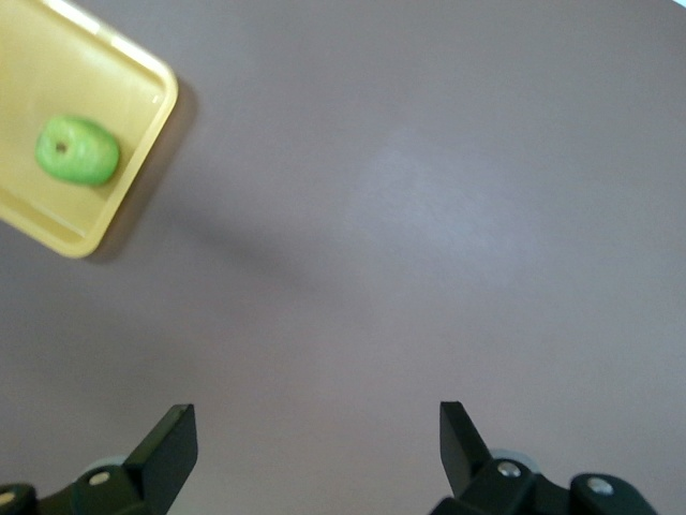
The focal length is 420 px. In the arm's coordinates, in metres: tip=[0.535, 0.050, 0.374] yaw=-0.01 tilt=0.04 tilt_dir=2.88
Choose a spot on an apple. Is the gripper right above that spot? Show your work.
Apple: at (77, 150)
Spot straight below the gripper: (344, 274)
Error right in the picture ≈ -0.289 m
Error up in the picture ≈ 0.150 m
Picture right, in the arm's axes = (cos(yaw), sin(yaw)) = (cos(-0.01), sin(-0.01)) = (1.000, -0.010)
Picture up, in the arm's axes = (-sin(yaw), cos(yaw)) = (0.010, 1.000)
Move = error right × picture right + error up × picture up = -0.289 × (1.000, -0.010) + 0.150 × (0.010, 1.000) = (-0.287, 0.153) m
Target = tip + move = (0.535, 0.050) + (-0.287, 0.153) = (0.248, 0.203) m
Length of the move = √((-0.287)² + 0.153²) = 0.325 m
Lined up (within 0.02 m)? 0.325 ≥ 0.02, so no
